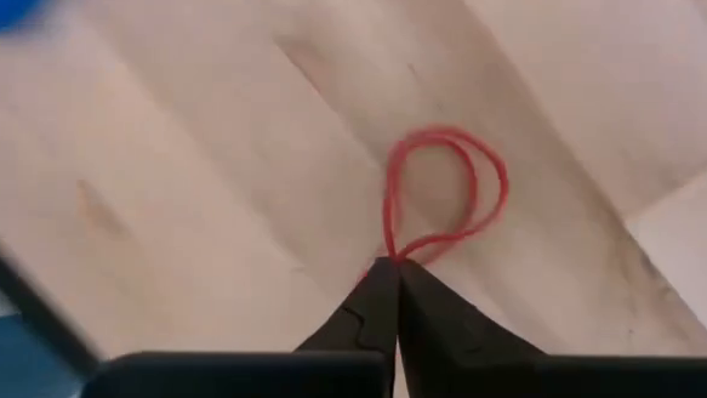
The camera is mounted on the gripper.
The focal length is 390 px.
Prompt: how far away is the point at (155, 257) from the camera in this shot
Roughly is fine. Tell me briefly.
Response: Roughly 16 cm from the viewpoint.

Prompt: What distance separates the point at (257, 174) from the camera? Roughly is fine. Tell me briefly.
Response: The point at (257, 174) sits about 14 cm away.

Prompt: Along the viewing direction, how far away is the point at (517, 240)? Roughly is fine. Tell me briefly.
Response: The depth is 12 cm.

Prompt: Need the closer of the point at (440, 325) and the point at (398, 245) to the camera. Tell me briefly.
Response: The nearer one is the point at (440, 325).

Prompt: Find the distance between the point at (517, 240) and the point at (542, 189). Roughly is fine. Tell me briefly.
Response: The distance is about 2 cm.

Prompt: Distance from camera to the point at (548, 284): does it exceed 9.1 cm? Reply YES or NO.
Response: YES

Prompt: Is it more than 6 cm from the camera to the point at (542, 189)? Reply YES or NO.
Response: YES

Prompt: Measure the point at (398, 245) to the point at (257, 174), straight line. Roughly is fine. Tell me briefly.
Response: About 6 cm, straight-line.

